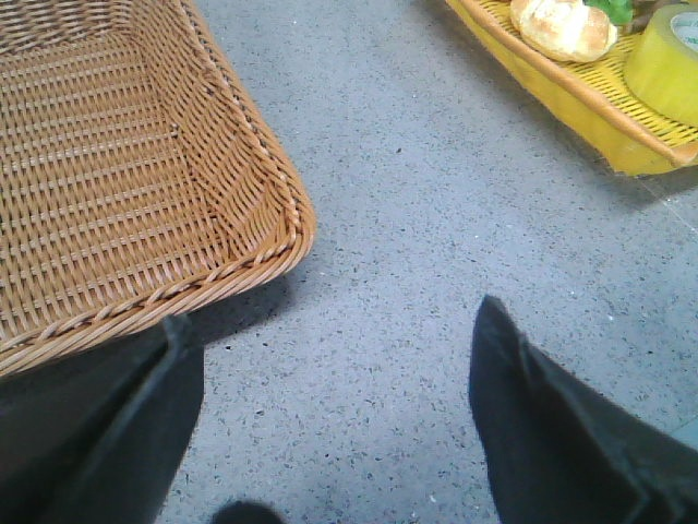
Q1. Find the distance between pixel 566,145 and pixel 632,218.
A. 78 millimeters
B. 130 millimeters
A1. A

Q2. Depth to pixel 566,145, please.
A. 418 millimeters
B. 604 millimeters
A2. A

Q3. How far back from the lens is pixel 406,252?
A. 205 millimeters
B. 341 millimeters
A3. B

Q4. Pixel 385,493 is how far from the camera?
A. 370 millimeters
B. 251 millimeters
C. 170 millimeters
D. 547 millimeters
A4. B

